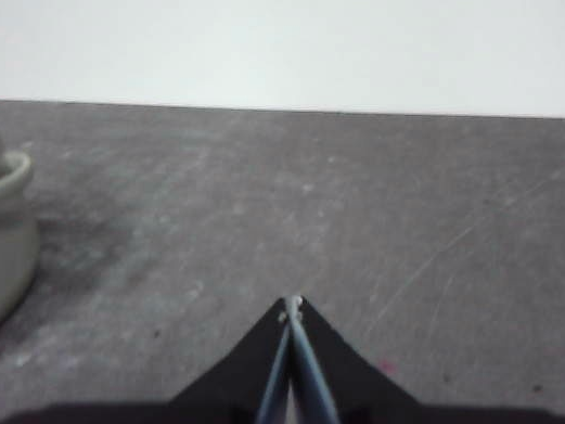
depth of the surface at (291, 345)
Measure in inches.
That's 4.5 in.
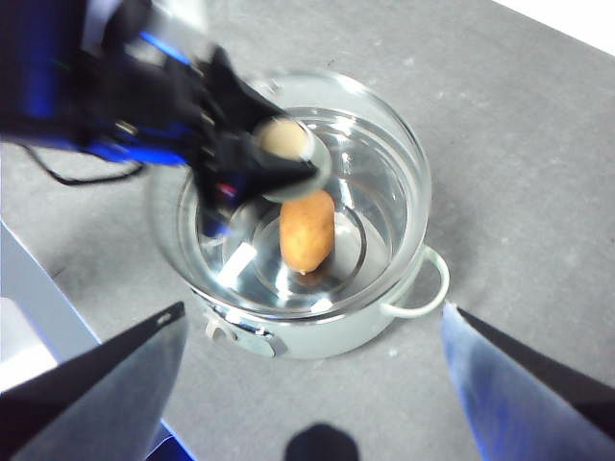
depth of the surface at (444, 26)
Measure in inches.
That's 27.9 in.
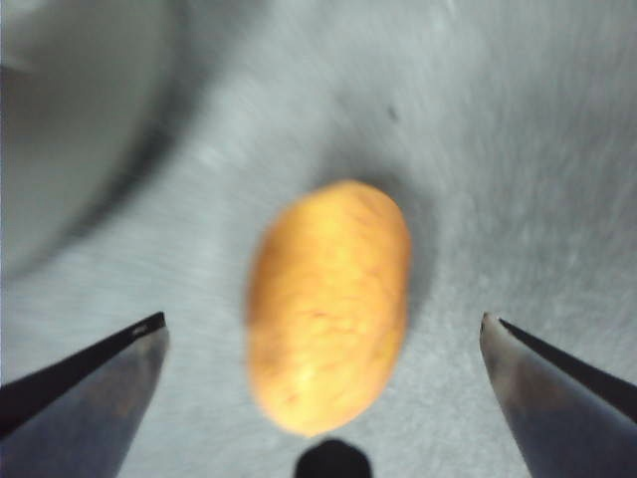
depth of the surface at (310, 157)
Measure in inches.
That's 8.3 in.
